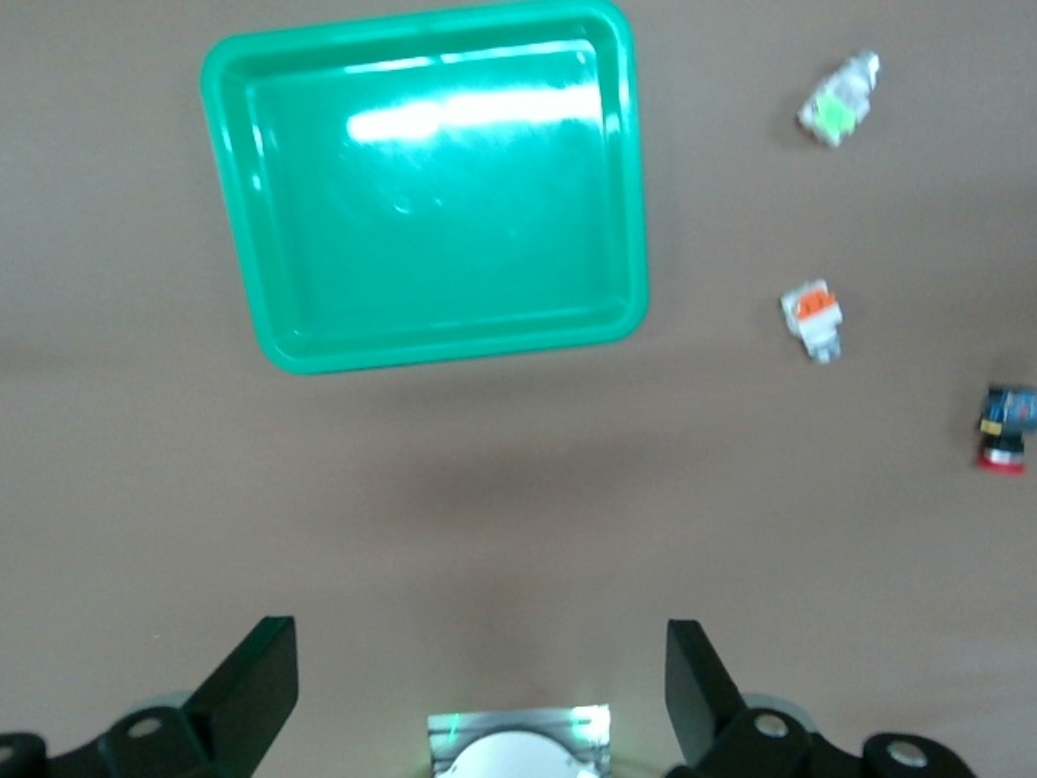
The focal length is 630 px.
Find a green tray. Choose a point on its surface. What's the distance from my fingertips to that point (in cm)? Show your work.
Where the fingertips would meet: at (484, 633), depth ~ 16.4 cm
Green tray: at (430, 170), depth ~ 51.9 cm
Forward = object depth - fingertip depth = 51.9 - 16.4 = 35.5 cm
Right of the fingertips ~ -6.7 cm
Down from the fingertips ~ -24.9 cm
Straight-line distance = sqrt(forward**2 + right**2 + down**2) = sqrt(35.5**2 + (-6.7)**2 + (-24.9)**2) = 43.9 cm
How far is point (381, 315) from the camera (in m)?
0.551
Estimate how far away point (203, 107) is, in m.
0.505
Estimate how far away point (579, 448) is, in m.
0.585
